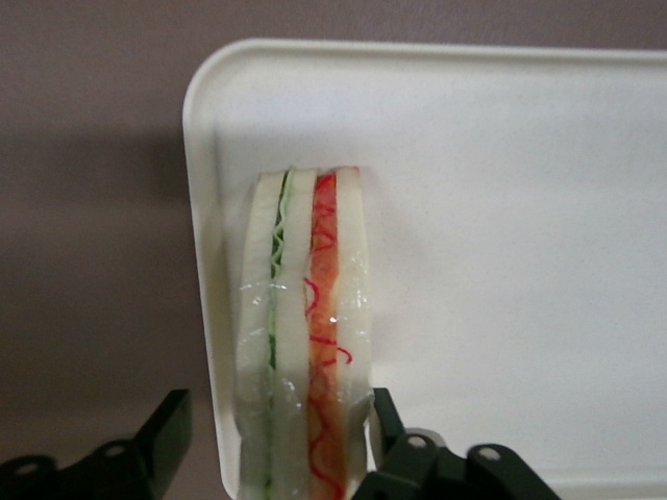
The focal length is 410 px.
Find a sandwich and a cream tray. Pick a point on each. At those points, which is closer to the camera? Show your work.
Sandwich: pixel (304, 333), depth ≈ 13.3 cm
Cream tray: pixel (500, 208), depth ≈ 20.4 cm
Compare the depths: 13.3 < 20.4
Closer to the camera: sandwich
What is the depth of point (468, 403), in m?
0.245
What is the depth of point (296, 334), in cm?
13.3
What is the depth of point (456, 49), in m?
0.176
